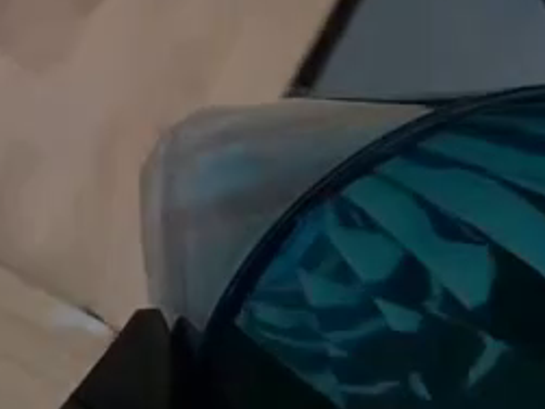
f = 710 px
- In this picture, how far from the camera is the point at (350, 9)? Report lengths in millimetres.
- 556 mm
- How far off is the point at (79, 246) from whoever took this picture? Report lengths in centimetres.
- 45.0 cm
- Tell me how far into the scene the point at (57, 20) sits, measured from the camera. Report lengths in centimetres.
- 42.0 cm
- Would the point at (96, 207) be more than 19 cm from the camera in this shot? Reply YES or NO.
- YES
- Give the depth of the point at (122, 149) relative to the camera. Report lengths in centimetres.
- 46.1 cm
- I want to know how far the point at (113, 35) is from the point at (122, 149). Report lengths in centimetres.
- 7.3 cm
